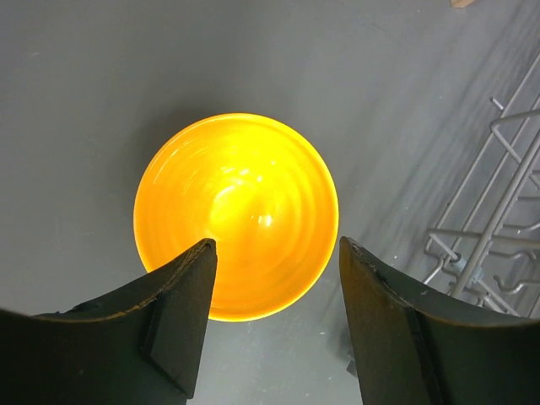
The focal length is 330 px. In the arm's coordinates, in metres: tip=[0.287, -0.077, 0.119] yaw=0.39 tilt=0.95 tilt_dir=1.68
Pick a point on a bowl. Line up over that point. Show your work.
Bowl: at (239, 180)
Going straight down, the gripper lands at: (232, 233)
Gap right in the image ≈ 0.004 m
Gap up in the image ≈ 0.037 m
Image right, in the arm's axes = (cos(yaw), sin(yaw)) = (cos(0.39), sin(0.39)) = (0.925, 0.380)
Image up, in the arm's axes = (-sin(yaw), cos(yaw)) = (-0.380, 0.925)
Move = gap right * image right + gap up * image up = 0.004 * (0.925, 0.380) + 0.037 * (-0.380, 0.925) = (-0.010, 0.036) m
New position = tip + move = (0.287, -0.077) + (-0.010, 0.036) = (0.277, -0.041) m
Distance to move = sqrt((-0.010)^2 + 0.036^2) = 0.037 m
Lined up already (within 0.02 m)? 0.037 >= 0.02, so no
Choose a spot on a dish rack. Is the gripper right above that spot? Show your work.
Dish rack: at (486, 255)
Going straight down, the gripper lands at: (232, 233)
Gap right in the image ≈ 0.259 m
Gap up in the image ≈ -0.031 m
Image right, in the arm's axes = (cos(yaw), sin(yaw)) = (cos(0.39), sin(0.39)) = (0.925, 0.380)
Image up, in the arm's axes = (-sin(yaw), cos(yaw)) = (-0.380, 0.925)
Move = gap right * image right + gap up * image up = 0.259 * (0.925, 0.380) + (-0.031) * (-0.380, 0.925) = (0.251, 0.070) m
New position = tip + move = (0.287, -0.077) + (0.251, 0.070) = (0.538, -0.007) m
Distance to move = sqrt(0.251^2 + 0.070^2) = 0.261 m
Lined up (within 0.02 m)? 0.261 >= 0.02, so no
